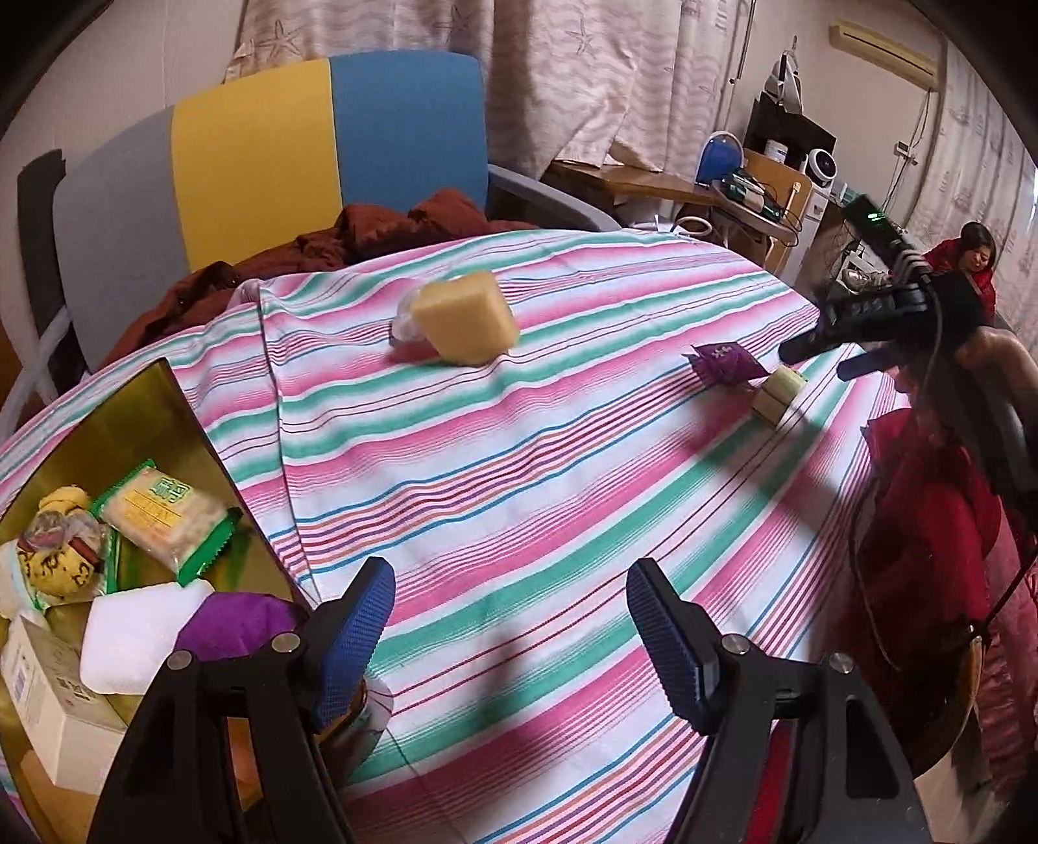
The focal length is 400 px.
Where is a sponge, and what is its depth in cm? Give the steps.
Position in the image: (466, 321)
Edge pixels: (426, 338), (505, 300)
Span in pixels = sqrt((505 - 426)^2 + (338 - 300)^2) = 88 px
Real span ≈ 6.1 cm
Distance from the camera = focal length * real span / span in pixels = 400 * 6.1 / 88 = 27.7 cm
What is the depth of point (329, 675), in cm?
6.6
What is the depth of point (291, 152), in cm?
56.5
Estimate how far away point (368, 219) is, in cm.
58.3
